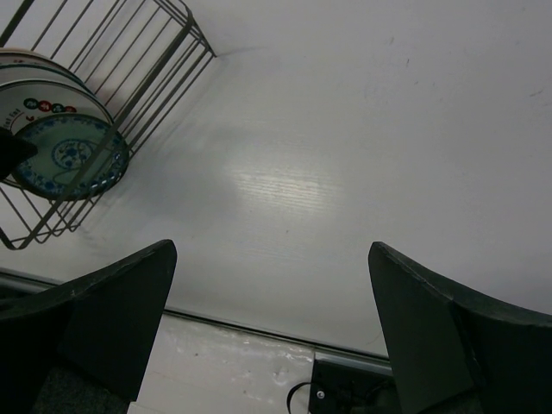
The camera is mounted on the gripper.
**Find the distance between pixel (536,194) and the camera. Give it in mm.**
Maybe 378 millimeters.

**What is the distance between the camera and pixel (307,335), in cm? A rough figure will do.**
The depth is 45 centimeters.

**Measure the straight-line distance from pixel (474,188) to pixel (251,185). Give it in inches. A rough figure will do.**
Estimated: 11 inches.

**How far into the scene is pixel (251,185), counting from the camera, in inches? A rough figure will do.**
About 19 inches from the camera.

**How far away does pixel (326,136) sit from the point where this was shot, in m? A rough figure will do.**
Its depth is about 0.45 meters.

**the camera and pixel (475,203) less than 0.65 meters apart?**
Yes

